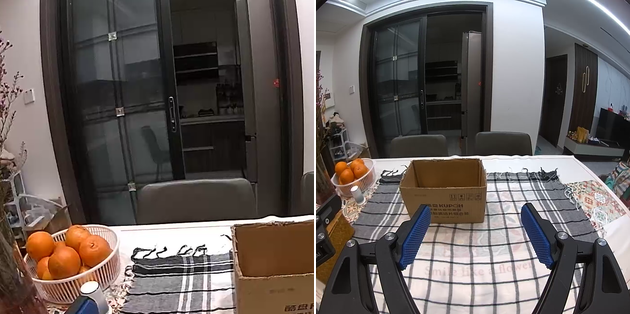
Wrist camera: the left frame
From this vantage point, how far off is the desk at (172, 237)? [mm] 754 mm.
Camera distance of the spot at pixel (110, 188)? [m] 1.931 m.
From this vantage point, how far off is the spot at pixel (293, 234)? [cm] 42.7 cm.
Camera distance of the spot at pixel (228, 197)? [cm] 81.8 cm.
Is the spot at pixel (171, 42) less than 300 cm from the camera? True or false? True.
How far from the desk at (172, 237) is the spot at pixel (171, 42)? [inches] 49.0 in.
